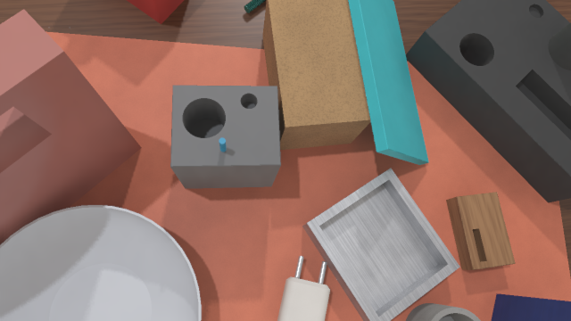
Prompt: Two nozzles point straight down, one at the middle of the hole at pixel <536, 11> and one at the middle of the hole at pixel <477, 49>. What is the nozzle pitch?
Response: Around 76 mm

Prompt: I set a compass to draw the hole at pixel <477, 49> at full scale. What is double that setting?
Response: Around 32 mm

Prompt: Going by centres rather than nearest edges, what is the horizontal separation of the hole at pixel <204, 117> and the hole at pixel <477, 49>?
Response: Around 240 mm

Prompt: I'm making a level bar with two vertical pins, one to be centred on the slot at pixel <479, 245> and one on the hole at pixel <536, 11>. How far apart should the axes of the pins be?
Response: Around 217 mm

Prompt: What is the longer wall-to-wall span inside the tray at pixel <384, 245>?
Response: Around 80 mm

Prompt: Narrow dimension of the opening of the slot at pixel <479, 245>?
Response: Around 6 mm

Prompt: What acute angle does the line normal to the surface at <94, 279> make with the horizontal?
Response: Around 90°

